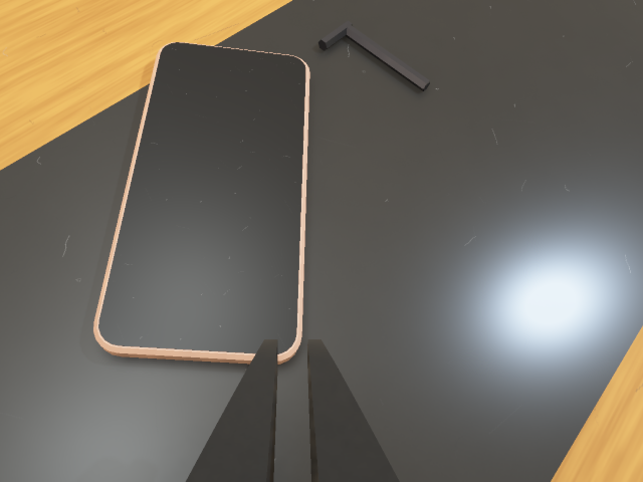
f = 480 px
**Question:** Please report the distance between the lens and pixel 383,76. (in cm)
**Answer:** 24.3

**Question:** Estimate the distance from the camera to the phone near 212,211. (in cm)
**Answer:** 18.4

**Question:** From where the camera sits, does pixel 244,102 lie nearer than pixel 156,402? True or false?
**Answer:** false

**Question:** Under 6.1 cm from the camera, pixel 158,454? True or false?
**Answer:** false

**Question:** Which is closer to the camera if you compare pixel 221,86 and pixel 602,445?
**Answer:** pixel 602,445

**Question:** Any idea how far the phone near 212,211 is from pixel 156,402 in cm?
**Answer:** 7.1

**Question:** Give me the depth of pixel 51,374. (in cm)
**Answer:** 15.7

